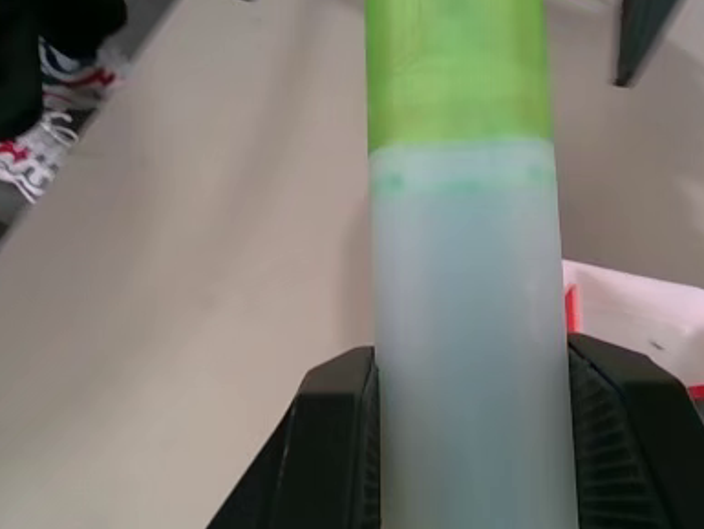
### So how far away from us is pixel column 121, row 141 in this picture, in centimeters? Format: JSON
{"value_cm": 22.0}

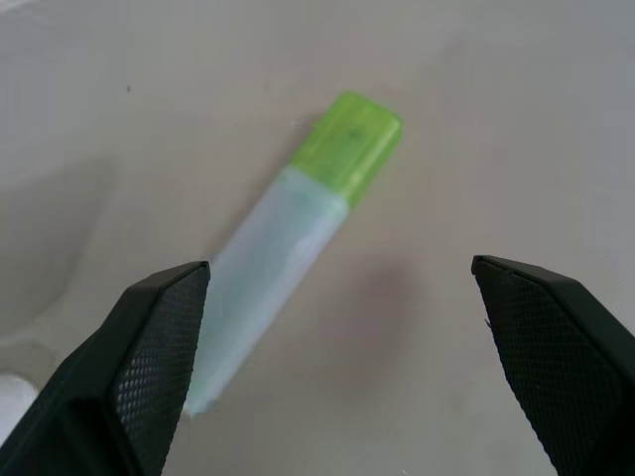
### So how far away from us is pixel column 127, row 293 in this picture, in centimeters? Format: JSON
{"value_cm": 7.3}

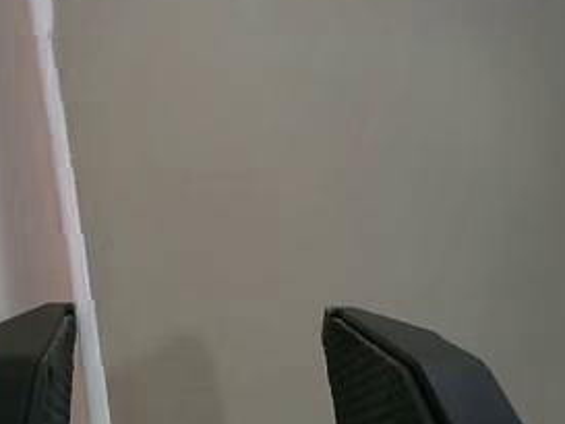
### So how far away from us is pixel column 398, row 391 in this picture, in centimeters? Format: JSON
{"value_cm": 7.9}

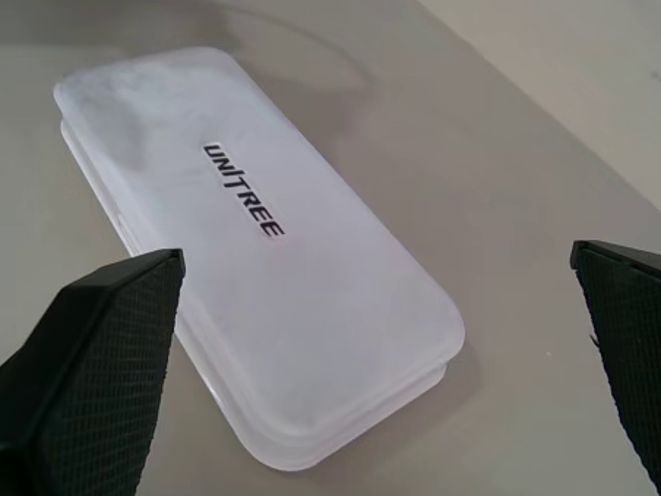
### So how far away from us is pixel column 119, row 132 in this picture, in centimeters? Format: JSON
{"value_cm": 25.7}

